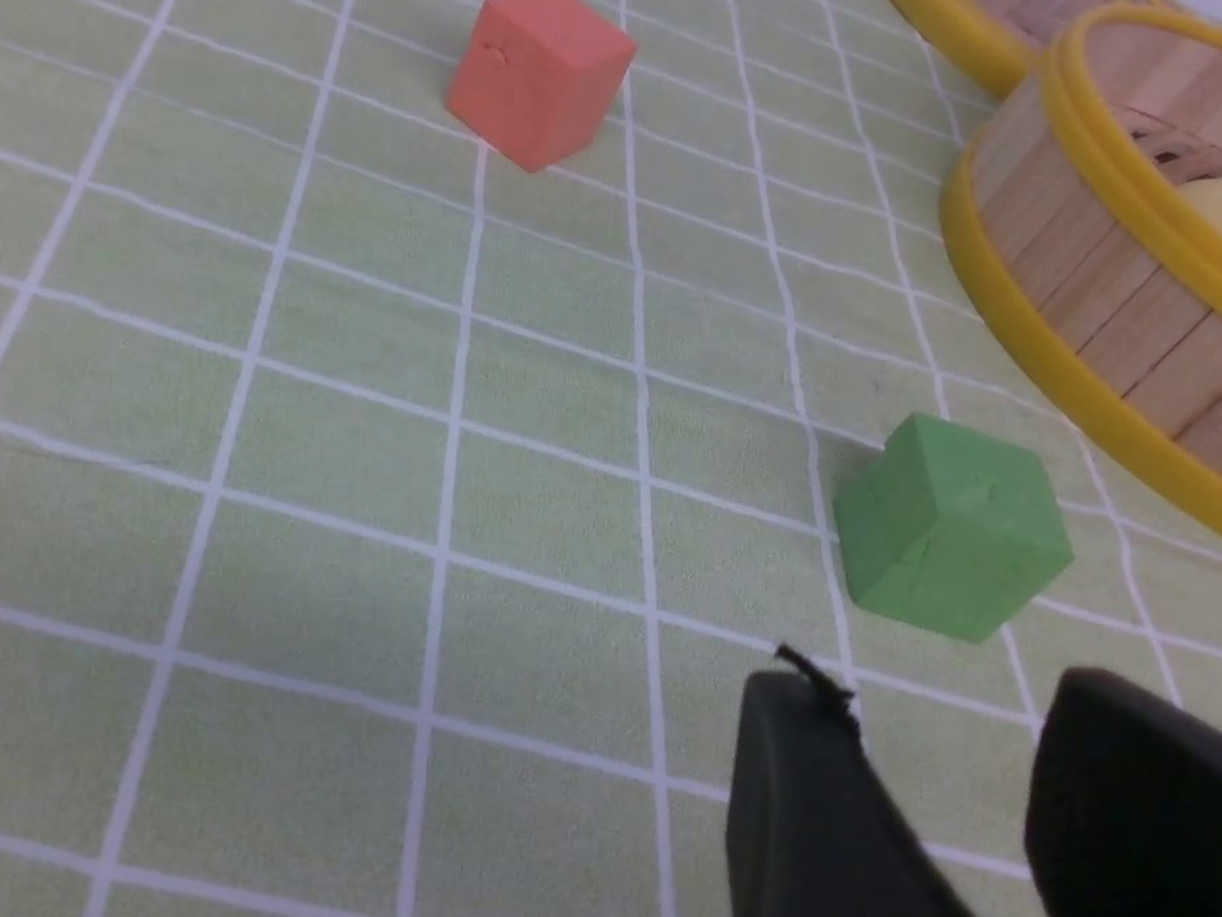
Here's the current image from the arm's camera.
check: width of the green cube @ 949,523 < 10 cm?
Yes
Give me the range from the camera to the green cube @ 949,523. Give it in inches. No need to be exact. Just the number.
11
